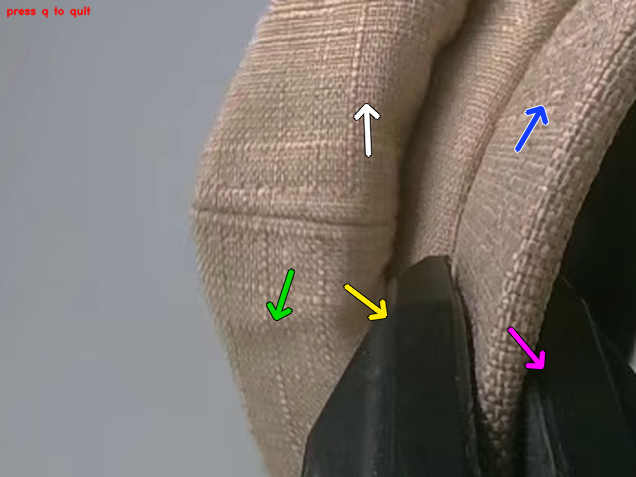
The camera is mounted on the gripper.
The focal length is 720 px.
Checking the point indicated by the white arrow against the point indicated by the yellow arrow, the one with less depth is the point indicated by the yellow arrow.
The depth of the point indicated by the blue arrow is 8 centimeters.
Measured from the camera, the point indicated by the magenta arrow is 7 centimeters away.
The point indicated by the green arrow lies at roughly 11 centimeters from the camera.
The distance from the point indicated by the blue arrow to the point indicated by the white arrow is 4 centimeters.
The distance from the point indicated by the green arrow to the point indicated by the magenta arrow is 5 centimeters.
